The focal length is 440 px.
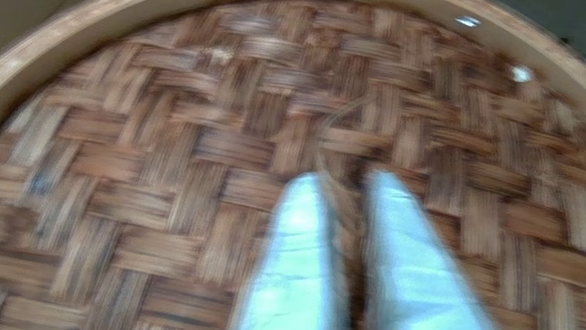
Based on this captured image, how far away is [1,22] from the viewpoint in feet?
0.78

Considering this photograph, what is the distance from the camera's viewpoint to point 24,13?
0.818 feet

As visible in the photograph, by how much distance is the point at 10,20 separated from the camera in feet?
0.80

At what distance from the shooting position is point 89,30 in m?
0.17

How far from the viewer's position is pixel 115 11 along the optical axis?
0.549 ft
